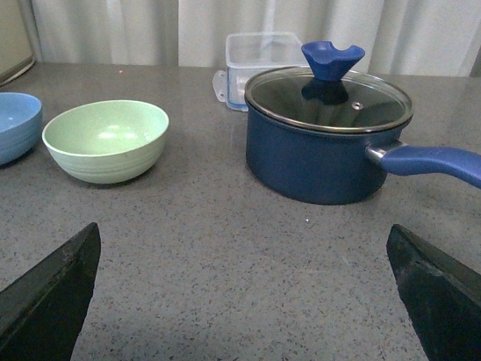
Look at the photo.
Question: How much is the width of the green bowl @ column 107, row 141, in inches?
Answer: 4.8 in.

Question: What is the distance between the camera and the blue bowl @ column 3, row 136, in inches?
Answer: 14.4 in.

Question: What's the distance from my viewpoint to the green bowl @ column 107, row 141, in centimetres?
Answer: 42.9 cm.

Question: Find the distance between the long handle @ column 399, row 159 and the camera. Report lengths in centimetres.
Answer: 27.8 cm.

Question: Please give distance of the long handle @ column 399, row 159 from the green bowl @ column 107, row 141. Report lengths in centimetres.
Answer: 31.6 cm.

